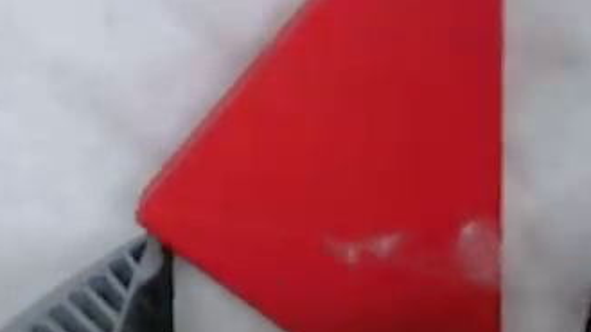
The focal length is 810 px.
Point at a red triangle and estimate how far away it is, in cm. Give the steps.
Pixel: (333, 192)
Opposite edges: (193, 136), (500, 137)
Span in the image = √((500 − 193)² + (137 − 136)²) = 307 px
Actual span ≈ 4.0 cm
Depth = focal length × actual span / span in the image = 810 × 4.0 / 307 = 10.6 cm
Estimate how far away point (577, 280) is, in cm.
11.6
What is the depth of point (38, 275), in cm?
12.1
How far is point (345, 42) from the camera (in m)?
0.10
